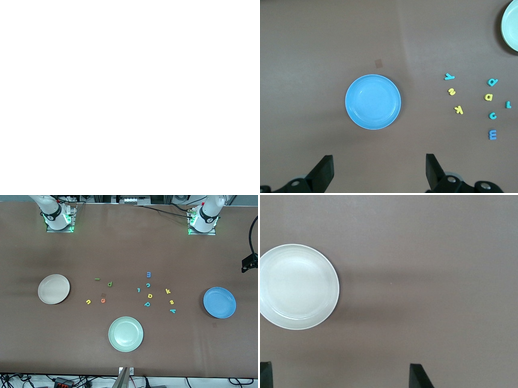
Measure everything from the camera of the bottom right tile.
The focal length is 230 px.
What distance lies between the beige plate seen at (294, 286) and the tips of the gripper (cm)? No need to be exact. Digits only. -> 41
